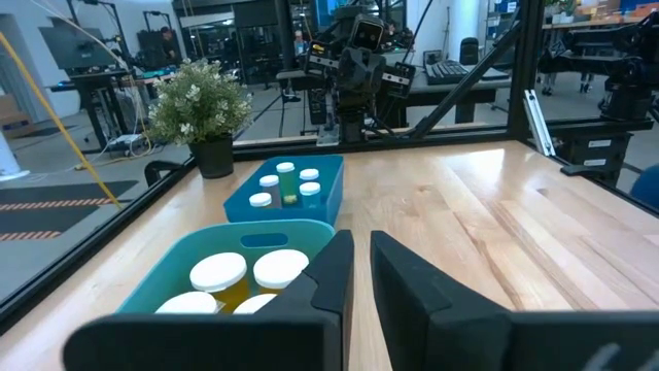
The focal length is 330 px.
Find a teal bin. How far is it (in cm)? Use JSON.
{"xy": [252, 238], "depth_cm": 32.7}
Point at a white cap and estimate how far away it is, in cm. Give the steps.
Pixel: (216, 273)
Opposite edges: (192, 285), (244, 259)
Span in the image = √((244 - 192)² + (285 - 259)²) = 58 px
Real span ≈ 4.5 cm
Depth = focal length × real span / span in the image = 330 × 4.5 / 58 = 25.6 cm
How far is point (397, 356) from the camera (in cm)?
7.7
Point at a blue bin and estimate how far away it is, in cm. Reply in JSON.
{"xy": [241, 212], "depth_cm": 38.3}
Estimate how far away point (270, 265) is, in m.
0.27
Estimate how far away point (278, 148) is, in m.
0.76
